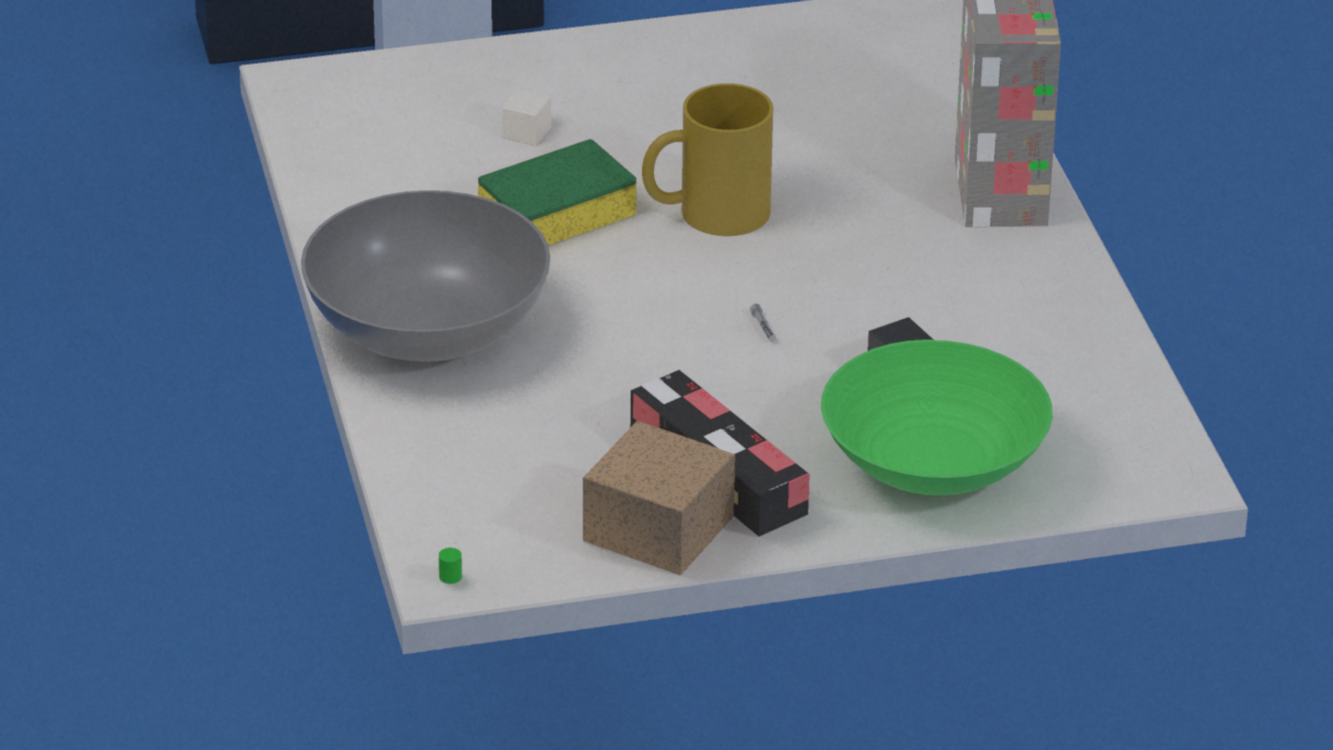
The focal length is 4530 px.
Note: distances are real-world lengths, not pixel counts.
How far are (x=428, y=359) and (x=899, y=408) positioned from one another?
358mm

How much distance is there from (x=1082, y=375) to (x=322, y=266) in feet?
1.942

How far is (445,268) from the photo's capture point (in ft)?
11.644

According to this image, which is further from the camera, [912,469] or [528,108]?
[528,108]

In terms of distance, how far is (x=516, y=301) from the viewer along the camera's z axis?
11.490ft

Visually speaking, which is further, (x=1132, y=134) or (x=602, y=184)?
(x=1132, y=134)

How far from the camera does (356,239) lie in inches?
139.18

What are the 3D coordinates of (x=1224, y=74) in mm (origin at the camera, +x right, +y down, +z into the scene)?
(631, -339, 5112)

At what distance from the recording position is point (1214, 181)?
4935mm

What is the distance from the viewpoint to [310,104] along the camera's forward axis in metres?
3.765

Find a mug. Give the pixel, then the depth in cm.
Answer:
(721, 160), 357.0 cm

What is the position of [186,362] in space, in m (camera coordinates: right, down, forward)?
(-0.493, -0.013, 4.647)

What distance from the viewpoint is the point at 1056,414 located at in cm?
342.2

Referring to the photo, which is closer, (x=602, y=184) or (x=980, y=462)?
(x=980, y=462)

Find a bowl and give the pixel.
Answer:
(936, 415)

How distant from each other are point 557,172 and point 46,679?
0.908m

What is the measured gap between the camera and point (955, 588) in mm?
4357

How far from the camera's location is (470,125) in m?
3.741

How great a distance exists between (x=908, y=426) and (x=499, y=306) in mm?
344
